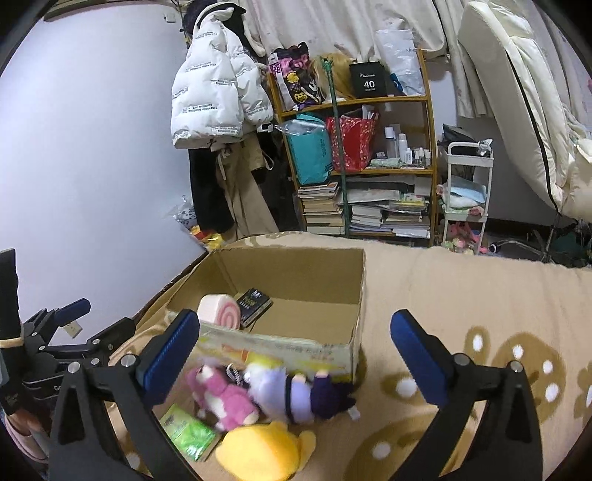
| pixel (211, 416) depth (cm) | 23 |
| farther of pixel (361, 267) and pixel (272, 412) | pixel (361, 267) |
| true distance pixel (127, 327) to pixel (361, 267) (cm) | 28 |
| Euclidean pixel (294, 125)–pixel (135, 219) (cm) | 92 |
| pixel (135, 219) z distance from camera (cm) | 97 |
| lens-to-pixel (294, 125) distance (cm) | 92 |
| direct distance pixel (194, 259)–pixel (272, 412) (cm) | 129 |
